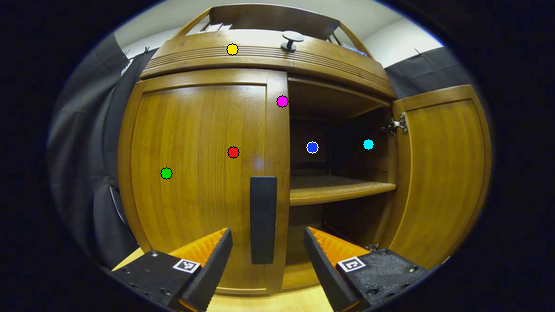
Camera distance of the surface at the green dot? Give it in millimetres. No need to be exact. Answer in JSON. {"answer_mm": 167}
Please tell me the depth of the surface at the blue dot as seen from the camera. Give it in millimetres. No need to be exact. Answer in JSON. {"answer_mm": 584}
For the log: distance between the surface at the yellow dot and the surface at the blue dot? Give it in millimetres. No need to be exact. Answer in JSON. {"answer_mm": 483}
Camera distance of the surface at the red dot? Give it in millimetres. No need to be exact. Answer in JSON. {"answer_mm": 191}
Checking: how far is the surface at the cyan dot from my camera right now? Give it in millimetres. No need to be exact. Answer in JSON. {"answer_mm": 363}
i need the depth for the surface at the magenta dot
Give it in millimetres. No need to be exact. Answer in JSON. {"answer_mm": 205}
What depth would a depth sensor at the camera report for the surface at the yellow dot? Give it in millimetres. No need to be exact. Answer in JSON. {"answer_mm": 189}
